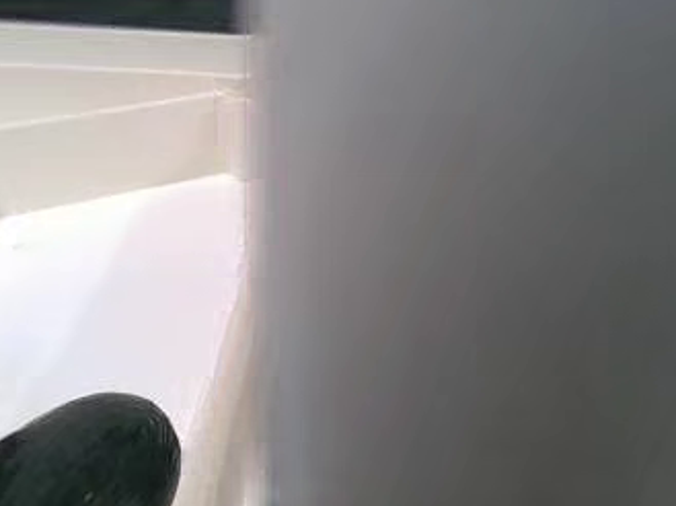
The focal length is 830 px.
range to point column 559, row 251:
0.036 metres
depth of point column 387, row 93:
0.038 metres
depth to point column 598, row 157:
0.035 metres
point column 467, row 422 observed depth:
0.040 metres
